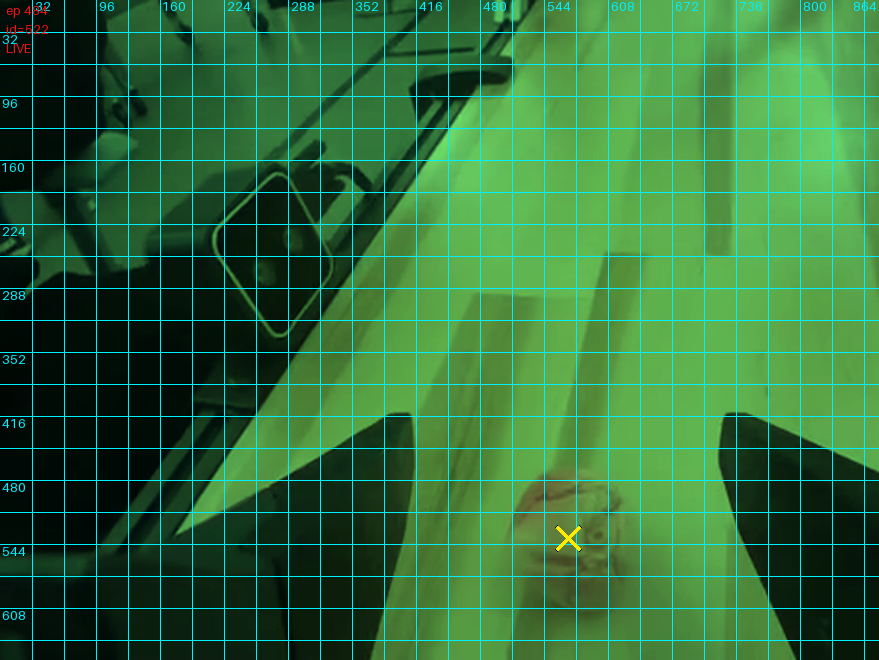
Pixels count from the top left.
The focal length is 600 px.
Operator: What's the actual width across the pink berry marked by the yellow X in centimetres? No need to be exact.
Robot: 2 cm wide.
